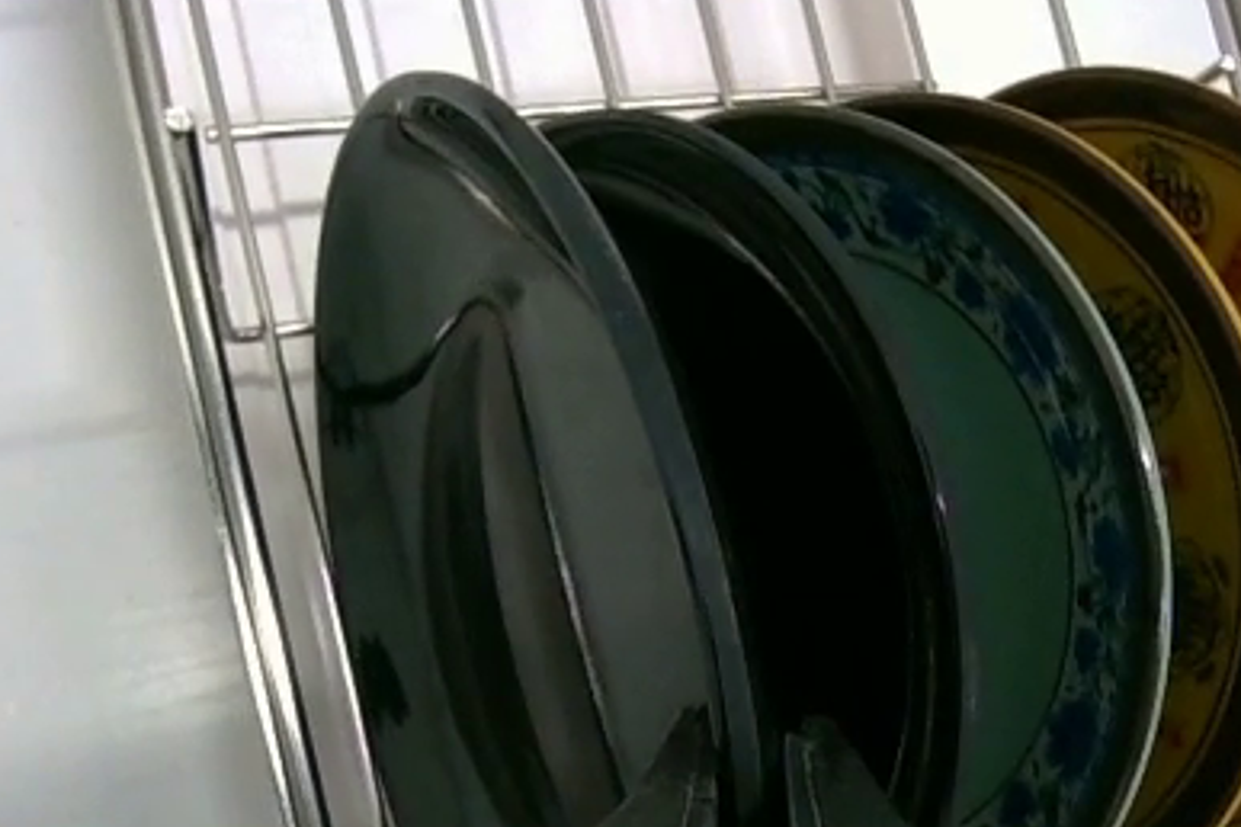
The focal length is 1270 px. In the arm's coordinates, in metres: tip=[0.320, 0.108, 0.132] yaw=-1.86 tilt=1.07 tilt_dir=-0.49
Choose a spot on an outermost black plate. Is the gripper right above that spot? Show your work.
Outermost black plate: pixel (485, 604)
Where the gripper would land: (538, 760)
Offset right in the picture ≈ -0.024 m
Offset up in the picture ≈ 0.024 m
Picture right, in the arm's axes = (cos(yaw), sin(yaw)) = (cos(-1.86), sin(-1.86)) = (-0.285, -0.958)
Picture up, in the arm's axes = (-sin(yaw), cos(yaw)) = (0.958, -0.285)
Move = offset right × picture right + offset up × picture up = -0.024 × (-0.285, -0.958) + 0.024 × (0.958, -0.285) = (0.030, 0.016) m
Target = tip + move = (0.320, 0.108) + (0.030, 0.016) = (0.350, 0.124) m
Length of the move = √(0.030² + 0.016²) = 0.034 m
Lined up (within 0.02 m)? 0.034 ≥ 0.02, so no
